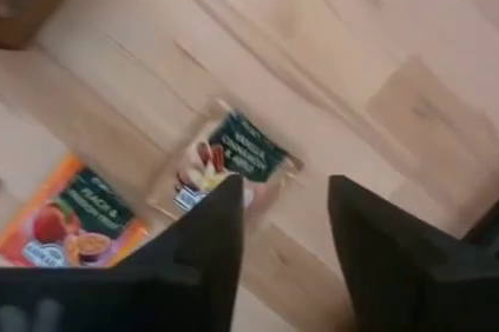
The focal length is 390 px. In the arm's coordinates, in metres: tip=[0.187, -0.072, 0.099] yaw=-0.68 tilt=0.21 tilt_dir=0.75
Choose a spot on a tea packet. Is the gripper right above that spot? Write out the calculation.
Tea packet: at (74, 230)
Going straight down, the gripper lands at: (262, 123)
Offset right in the image ~ -0.113 m
Offset up in the image ~ -0.063 m
Image right, in the arm's axes = (cos(yaw), sin(yaw)) = (cos(-0.68), sin(-0.68)) = (0.778, -0.629)
Image up, in the arm's axes = (-sin(yaw), cos(yaw)) = (0.629, 0.778)
Move = offset right * image right + offset up * image up = -0.113 * (0.778, -0.629) + (-0.063) * (0.629, 0.778) = (-0.128, 0.022) m
Target = tip + move = (0.187, -0.072) + (-0.128, 0.022) = (0.059, -0.050) m
Distance to move = sqrt((-0.128)**2 + 0.022**2) = 0.130 m
Lined up (within 0.02 m)? 0.130 >= 0.02, so no
